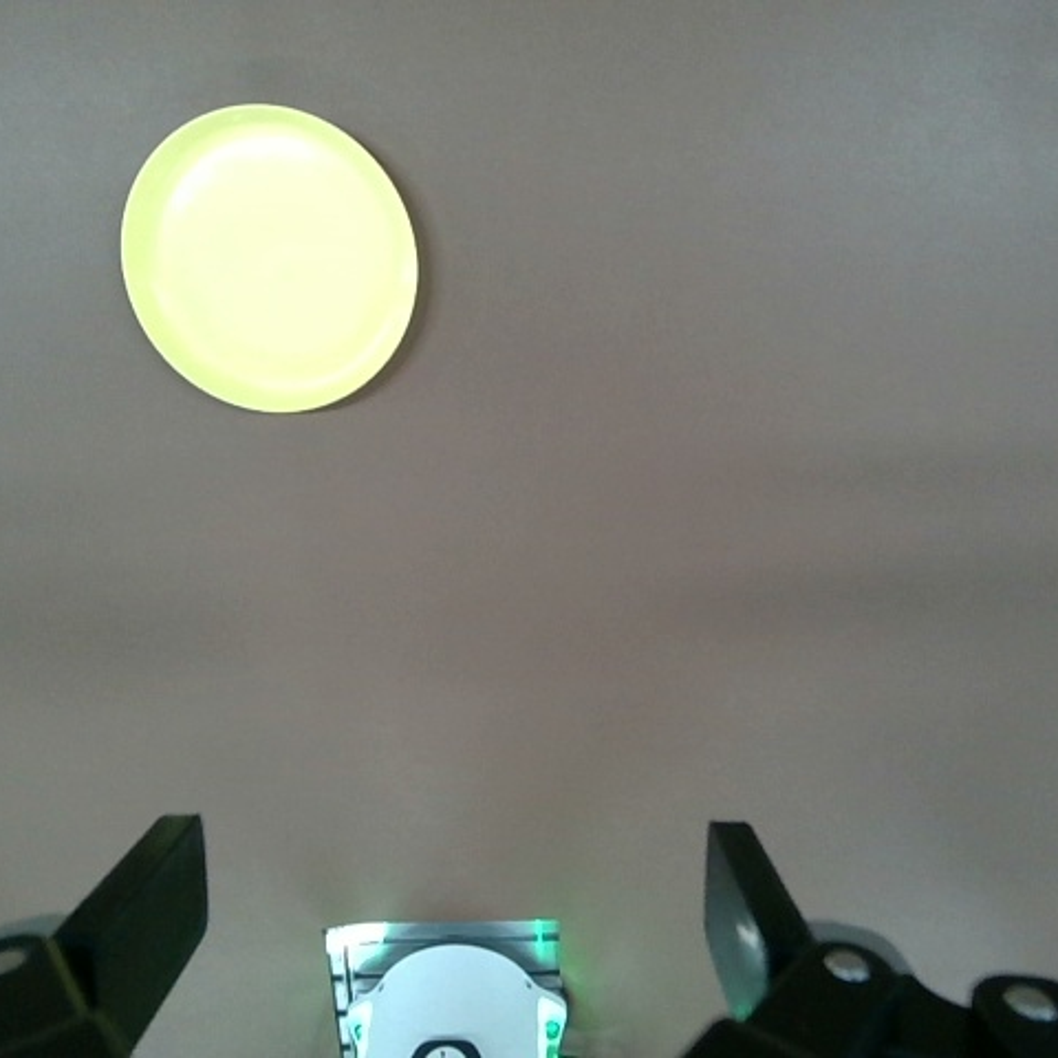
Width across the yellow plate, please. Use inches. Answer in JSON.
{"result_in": 7.3}
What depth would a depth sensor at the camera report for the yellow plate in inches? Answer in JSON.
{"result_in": 21.6}
